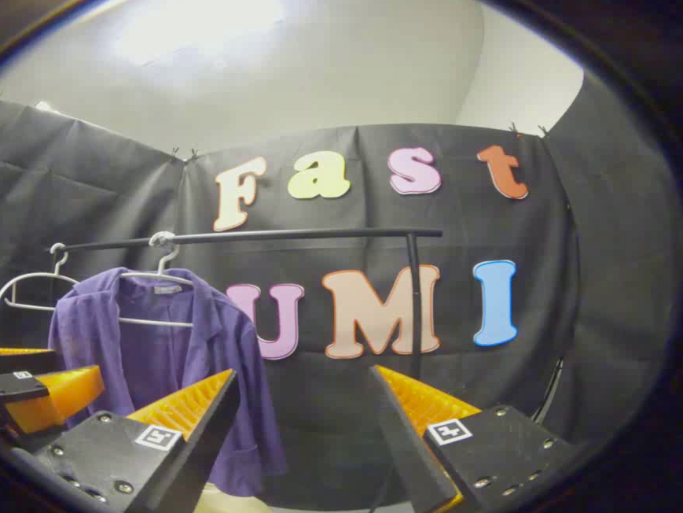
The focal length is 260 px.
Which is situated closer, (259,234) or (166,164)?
(259,234)

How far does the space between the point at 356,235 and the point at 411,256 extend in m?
0.106

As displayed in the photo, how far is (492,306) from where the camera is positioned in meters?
0.684

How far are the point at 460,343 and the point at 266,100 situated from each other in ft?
5.479

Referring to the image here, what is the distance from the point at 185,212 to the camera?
0.999m

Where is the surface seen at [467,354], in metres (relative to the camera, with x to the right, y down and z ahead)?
(0.413, 0.337, 0.668)

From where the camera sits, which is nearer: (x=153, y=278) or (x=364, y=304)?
(x=153, y=278)

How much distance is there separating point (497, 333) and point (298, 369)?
0.674m

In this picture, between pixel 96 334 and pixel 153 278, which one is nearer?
pixel 96 334

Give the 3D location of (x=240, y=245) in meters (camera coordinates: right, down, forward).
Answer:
(-0.372, -0.051, 0.875)

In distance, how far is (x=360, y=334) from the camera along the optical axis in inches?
28.39

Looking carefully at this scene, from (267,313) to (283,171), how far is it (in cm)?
64.7

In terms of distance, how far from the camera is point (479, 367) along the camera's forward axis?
0.646 meters

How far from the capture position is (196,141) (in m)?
1.212

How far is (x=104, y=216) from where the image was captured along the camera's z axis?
633 millimetres

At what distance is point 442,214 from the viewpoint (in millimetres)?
797

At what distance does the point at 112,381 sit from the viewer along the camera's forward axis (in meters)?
0.223

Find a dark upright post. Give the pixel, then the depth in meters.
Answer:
[415,301], 0.411 meters

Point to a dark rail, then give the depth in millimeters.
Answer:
[268, 234], 420 millimeters
